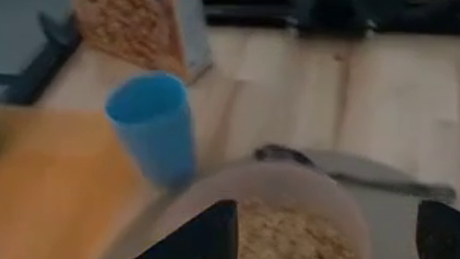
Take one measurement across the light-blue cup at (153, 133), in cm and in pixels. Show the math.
Actual size: about 6.7 cm
Endpoints: (126, 148), (190, 114)
Size in the image = sqrt((190 - 126)^2 + (148 - 114)^2) = 72 px
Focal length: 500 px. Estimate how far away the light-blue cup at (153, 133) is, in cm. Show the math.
Distance from the camera = focal length * actual size / size in the image = 500 * 6.7 / 72 = 46.5 cm
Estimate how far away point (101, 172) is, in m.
0.544
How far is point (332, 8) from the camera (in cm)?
67.9
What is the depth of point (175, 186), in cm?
52.2
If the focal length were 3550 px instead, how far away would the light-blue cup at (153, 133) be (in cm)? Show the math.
Distance from the camera = focal length * actual size / size in the image = 3550 * 6.7 / 72 = 330.3 cm
